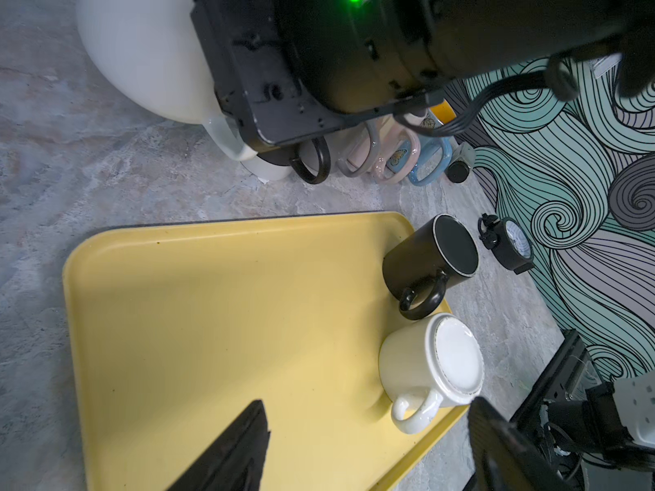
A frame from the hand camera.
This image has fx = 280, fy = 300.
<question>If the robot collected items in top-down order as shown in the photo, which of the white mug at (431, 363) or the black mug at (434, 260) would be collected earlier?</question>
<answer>The black mug.</answer>
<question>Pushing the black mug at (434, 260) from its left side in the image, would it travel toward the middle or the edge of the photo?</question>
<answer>The edge.</answer>
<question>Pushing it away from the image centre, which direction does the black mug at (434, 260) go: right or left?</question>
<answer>Right.</answer>
